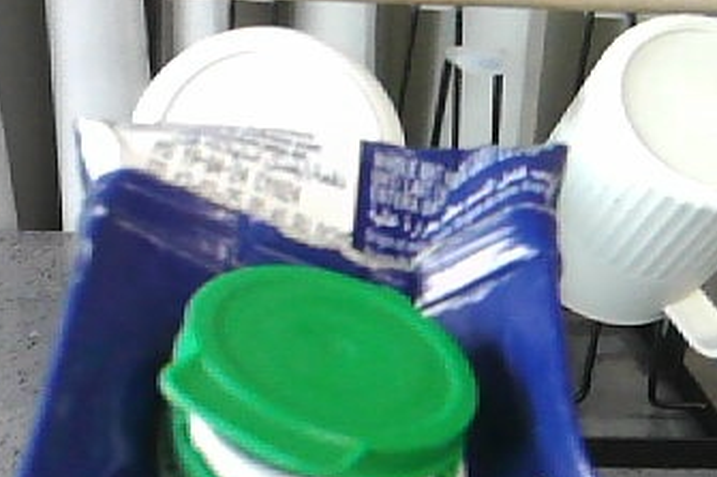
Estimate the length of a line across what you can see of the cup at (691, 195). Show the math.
True size: about 12.3 cm
Edges: (681, 15), (700, 352)
Size in the image = sqrt((700 - 681)^2 + (352 - 15)^2) = 338 px
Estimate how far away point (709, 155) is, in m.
0.33
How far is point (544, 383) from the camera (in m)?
0.11
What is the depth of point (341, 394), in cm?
9.9
